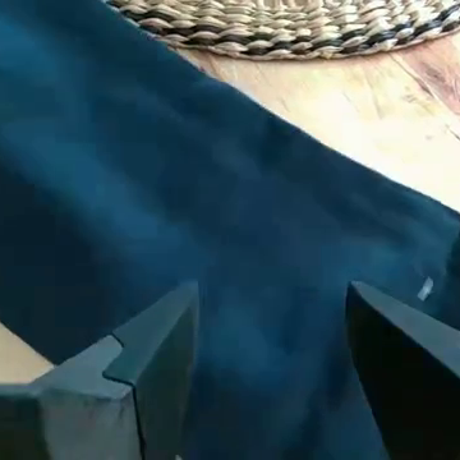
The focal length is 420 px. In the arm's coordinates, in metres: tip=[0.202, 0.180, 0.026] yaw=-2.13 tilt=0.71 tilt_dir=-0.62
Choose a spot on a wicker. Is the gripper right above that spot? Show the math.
Wicker: at (252, 30)
Spot straight below the gripper: (261, 320)
Offset right in the picture ~ -0.002 m
Offset up in the picture ~ 0.137 m
Picture right, in the arm's axes = (cos(yaw), sin(yaw)) = (cos(-2.13), sin(-2.13)) = (-0.531, -0.848)
Picture up, in the arm's axes = (-sin(yaw), cos(yaw)) = (0.848, -0.531)
Move = offset right * picture right + offset up * picture up = -0.002 * (-0.531, -0.848) + 0.137 * (0.848, -0.531) = (0.117, -0.071) m
Goal = tip + move = (0.202, 0.180) + (0.117, -0.071) = (0.319, 0.109) m
Distance to move = sqrt(0.117**2 + (-0.071)**2) = 0.137 m
Lined up (within 0.02 m)? 0.137 >= 0.02, so no
